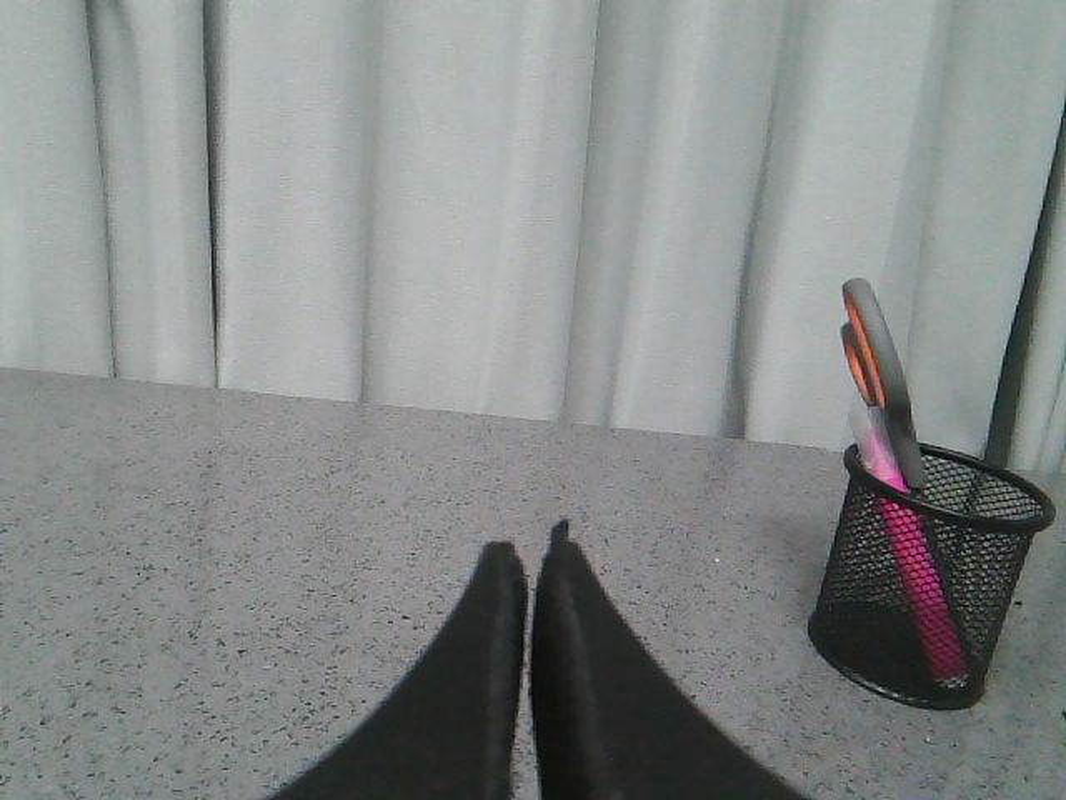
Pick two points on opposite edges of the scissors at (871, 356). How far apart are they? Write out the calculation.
Real span ≈ 10.3 cm
Endpoints: (846, 283), (917, 487)
Span in pixels = √((917 − 846)² + (487 − 283)²) = 216 px
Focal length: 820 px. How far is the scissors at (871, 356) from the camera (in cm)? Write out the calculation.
Depth = focal length × real span / span in pixels = 820 × 10.3 / 216 = 39.1 cm
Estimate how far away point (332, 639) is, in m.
0.360
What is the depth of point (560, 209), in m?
0.599
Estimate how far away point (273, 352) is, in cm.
61.5
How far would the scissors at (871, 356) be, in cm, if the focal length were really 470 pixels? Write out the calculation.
Depth = focal length × real span / span in pixels = 470 × 10.3 / 216 = 22.4 cm
